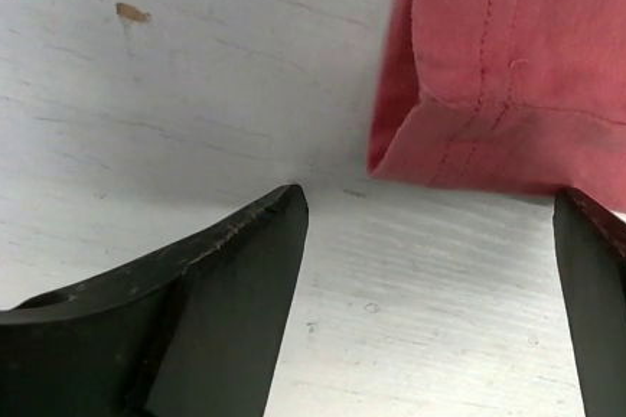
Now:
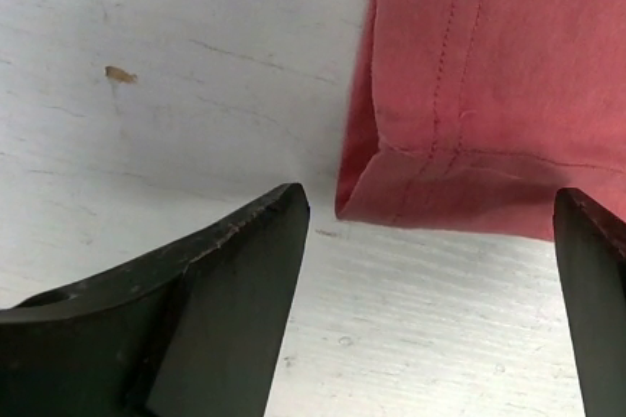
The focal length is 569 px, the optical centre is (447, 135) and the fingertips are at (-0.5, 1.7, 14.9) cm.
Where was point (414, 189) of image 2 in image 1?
[456, 145]
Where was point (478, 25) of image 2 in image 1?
out of view
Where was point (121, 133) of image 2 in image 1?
[135, 79]
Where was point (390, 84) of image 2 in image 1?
[432, 27]
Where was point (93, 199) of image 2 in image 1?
[105, 151]
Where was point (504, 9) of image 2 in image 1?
out of view
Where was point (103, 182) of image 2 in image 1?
[115, 133]
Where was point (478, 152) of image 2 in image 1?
[528, 106]
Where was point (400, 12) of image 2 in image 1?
out of view
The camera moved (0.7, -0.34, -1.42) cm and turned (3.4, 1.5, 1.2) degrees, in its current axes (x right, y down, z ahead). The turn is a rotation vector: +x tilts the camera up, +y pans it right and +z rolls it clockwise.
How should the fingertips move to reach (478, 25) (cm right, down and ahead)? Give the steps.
Match in image 1: out of view, so can't triangulate
Estimated depth ~ 13.6 cm
Right of the camera = (x - centre x) * depth / focal length = (478 - 447) * 13.6 / 569 = 0.7 cm
Down from the camera = (y - centre y) * depth / focal length = (25 - 135) * 13.6 / 569 = -2.6 cm
Offset = (right, down, depth) - fingertips = (0.7, -2.6, 13.6) - (-0.5, 1.7, 14.9) = (1.2, -4.3, -1.3) cm
Between the fingers? no
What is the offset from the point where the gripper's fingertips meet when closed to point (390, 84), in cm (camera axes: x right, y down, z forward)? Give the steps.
Match in image 1: (432, 27)
Lens distortion: small
Corrected for the turn = (432, 27) rotated by (-3.4, -1.5, -1.2) degrees = (415, 62)
Shift in x = 415 - 390 = 25 px
Pixels from centre = 415 - 447 = -32 px
Depth = (focal length * move right - pixels from centre * move ahead) / shift = (569 * 0.7 - (-32) * (-1.42)) / 25 = (398.3 - 45.44) / 25 = 352.86 / 25 = 14.1 cm
Right of the camera = (x - centre x) * depth / focal length = (390 - 447) * 14.1 / 569 = -1.4 cm
Down from the camera = (y - centre y) * depth / focal length = (84 - 135) * 14.1 / 569 = -1.3 cm
Offset = (right, down, depth) - fingertips = (-1.4, -1.3, 14.1) - (-0.5, 1.7, 14.9) = (-0.9, -3.0, -0.8) cm
Between the fingers? no
